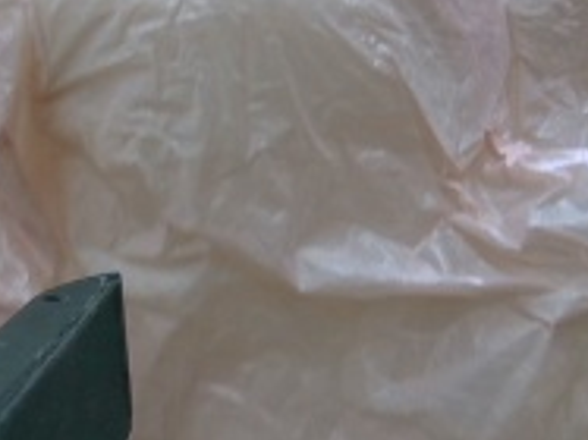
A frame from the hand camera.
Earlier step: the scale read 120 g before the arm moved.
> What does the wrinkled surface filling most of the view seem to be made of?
It seems to be made of thin, shiny plastic.
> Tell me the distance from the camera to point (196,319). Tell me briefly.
Depth: 13 cm.
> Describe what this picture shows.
The picture is a blurry close-up of wrinkled, pinkish-beige plastic film, with a dark piece of what is probably the gripper at the lower left.
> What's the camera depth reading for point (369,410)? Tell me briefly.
Roughly 12 cm.
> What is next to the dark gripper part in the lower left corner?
A crumpled, pale pinkish sheet or bag is next to it.
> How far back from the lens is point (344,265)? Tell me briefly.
About 12 cm from the camera.
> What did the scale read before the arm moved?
The scale read 120 g.
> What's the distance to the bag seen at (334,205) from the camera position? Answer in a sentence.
Its depth is about 12 cm.
